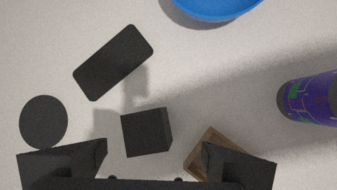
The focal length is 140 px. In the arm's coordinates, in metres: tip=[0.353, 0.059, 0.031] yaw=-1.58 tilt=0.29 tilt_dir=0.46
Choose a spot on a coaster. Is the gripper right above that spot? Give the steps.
Coaster: pixel (43, 122)
Spot straight below the gripper: (165, 133)
Offset right in the picture ≈ -0.236 m
Offset up in the picture ≈ -0.003 m
Picture right, in the arm's axes = (cos(yaw), sin(yaw)) = (cos(-1.58), sin(-1.58)) = (-0.009, -1.000)
Picture up, in the arm's axes = (-sin(yaw), cos(yaw)) = (1.000, -0.009)
Move = offset right × picture right + offset up × picture up = -0.236 × (-0.009, -1.000) + (-0.003) × (1.000, -0.009) = (-0.001, 0.236) m
Target = tip + move = (0.353, 0.059) + (-0.001, 0.236) = (0.352, 0.295) m
Length of the move = √((-0.001)² + 0.236²) = 0.236 m
Lined up (within 0.02 m)? 0.236 ≥ 0.02, so no
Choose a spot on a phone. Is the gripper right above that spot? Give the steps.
Phone: pixel (112, 63)
Spot straight below the gripper: (165, 133)
Offset right in the picture ≈ -0.104 m
Offset up in the picture ≈ 0.106 m
Picture right, in the arm's axes = (cos(yaw), sin(yaw)) = (cos(-1.58), sin(-1.58)) = (-0.009, -1.000)
Picture up, in the arm's axes = (-sin(yaw), cos(yaw)) = (1.000, -0.009)
Move = offset right × picture right + offset up × picture up = -0.104 × (-0.009, -1.000) + 0.106 × (1.000, -0.009) = (0.107, 0.103) m
Target = tip + move = (0.353, 0.059) + (0.107, 0.103) = (0.460, 0.162) m
Length of the move = √(0.107² + 0.103²) = 0.149 m
Lined up (within 0.02 m)? 0.149 ≥ 0.02, so no
